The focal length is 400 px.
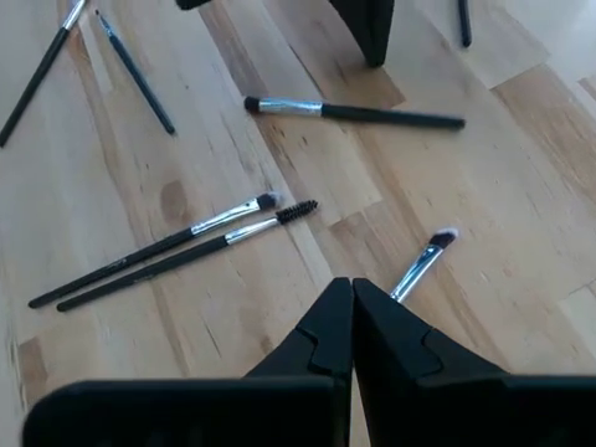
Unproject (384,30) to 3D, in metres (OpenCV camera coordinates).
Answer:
(0.051, -0.114, 0.236)

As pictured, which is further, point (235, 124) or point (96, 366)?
point (235, 124)

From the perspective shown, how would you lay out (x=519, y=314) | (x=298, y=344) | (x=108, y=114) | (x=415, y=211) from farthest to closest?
1. (x=108, y=114)
2. (x=415, y=211)
3. (x=519, y=314)
4. (x=298, y=344)

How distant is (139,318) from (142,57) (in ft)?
0.614

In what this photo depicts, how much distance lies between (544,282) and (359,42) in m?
0.169

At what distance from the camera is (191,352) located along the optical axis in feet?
0.697

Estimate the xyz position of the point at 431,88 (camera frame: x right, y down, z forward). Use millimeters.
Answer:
(81, -81, 240)

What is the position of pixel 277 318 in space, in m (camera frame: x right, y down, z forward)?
(-0.010, 0.049, 0.210)

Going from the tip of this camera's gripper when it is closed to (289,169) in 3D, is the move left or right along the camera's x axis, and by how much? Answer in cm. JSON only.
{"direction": "left", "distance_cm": 2.0}

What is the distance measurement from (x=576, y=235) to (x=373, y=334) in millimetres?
170

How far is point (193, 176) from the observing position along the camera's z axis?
25.1 centimetres

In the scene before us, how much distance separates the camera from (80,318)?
0.232 meters

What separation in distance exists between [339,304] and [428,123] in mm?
177

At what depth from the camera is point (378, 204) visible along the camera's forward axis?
221mm

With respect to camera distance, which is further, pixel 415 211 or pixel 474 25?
pixel 474 25

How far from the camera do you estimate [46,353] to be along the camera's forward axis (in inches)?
8.98

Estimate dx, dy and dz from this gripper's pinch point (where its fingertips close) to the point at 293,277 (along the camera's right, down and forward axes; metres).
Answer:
(-0.018, 0.010, 0.107)

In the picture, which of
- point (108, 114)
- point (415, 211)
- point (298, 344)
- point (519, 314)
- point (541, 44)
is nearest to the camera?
point (298, 344)

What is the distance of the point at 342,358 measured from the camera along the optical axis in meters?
0.064

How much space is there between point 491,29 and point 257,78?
0.151 m

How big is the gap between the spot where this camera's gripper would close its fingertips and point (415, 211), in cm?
12.0

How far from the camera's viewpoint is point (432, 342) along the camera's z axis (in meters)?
0.069

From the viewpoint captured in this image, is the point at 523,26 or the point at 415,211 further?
the point at 523,26

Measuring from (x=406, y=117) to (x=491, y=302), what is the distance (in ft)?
0.371

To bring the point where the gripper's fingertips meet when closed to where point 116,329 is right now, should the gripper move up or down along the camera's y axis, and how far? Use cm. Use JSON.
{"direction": "down", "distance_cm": 3.9}

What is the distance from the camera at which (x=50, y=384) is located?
221 millimetres

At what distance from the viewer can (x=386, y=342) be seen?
71 millimetres
